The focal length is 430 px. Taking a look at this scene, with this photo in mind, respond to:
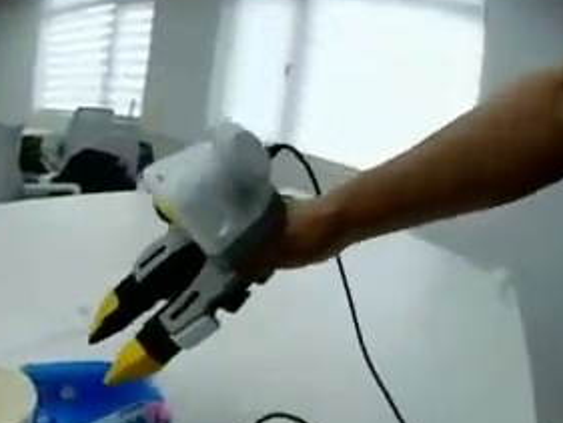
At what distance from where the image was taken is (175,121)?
3.218 metres

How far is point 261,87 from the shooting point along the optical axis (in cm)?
284.4

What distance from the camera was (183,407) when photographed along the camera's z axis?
364mm

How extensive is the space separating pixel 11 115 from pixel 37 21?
4.031 feet

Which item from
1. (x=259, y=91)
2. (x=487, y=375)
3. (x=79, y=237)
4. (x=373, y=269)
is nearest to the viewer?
(x=487, y=375)

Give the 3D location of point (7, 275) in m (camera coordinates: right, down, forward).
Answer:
(-0.402, 0.082, 0.531)

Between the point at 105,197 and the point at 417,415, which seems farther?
the point at 105,197

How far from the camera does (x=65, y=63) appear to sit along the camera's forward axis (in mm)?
3845

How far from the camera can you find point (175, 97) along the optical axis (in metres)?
3.198

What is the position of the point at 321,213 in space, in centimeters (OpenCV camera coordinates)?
(3.0, 0.1, 31.6)

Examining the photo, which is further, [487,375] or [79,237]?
[79,237]

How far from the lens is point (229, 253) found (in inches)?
10.83

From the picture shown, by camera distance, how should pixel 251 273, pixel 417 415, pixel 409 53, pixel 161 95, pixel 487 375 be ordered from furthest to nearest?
pixel 161 95
pixel 409 53
pixel 487 375
pixel 417 415
pixel 251 273

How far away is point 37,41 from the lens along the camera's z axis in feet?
13.317

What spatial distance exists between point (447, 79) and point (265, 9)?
130.2cm

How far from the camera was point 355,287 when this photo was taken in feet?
2.750

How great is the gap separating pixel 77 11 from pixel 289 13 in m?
2.431

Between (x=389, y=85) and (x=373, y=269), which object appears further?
(x=389, y=85)

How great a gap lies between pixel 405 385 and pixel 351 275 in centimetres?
39.9

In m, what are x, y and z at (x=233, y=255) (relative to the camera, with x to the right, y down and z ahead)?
(-0.032, 0.029, 0.279)

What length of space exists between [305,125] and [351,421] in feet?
7.936

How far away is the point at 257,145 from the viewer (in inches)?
10.23

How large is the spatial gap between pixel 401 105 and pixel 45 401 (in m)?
2.443
